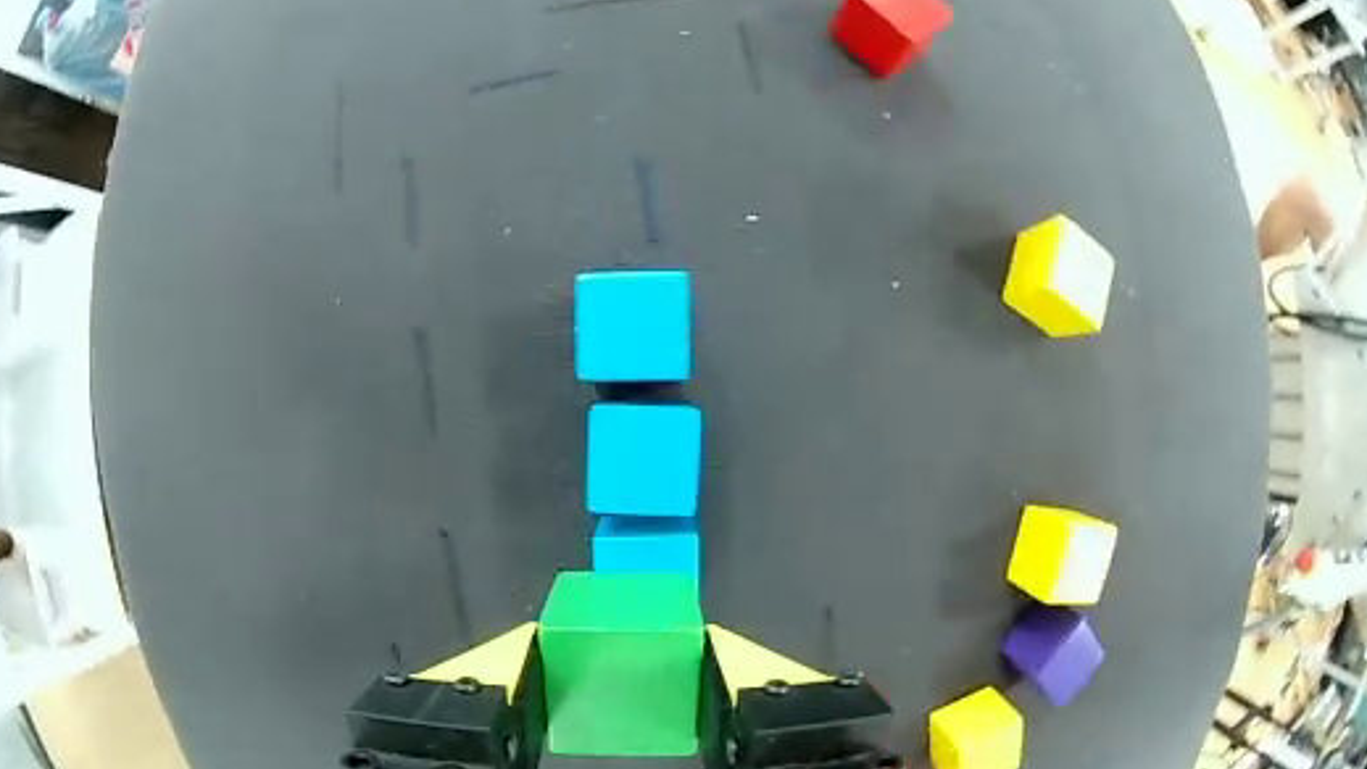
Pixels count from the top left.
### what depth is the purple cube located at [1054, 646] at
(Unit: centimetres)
14.7cm, roughly.

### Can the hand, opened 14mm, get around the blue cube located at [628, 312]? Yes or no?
no

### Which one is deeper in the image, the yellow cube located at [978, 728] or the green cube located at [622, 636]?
The yellow cube lies farther out.

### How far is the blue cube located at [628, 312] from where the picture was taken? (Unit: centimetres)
It's roughly 14.9cm from the lens.

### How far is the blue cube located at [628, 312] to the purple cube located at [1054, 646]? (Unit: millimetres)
196mm

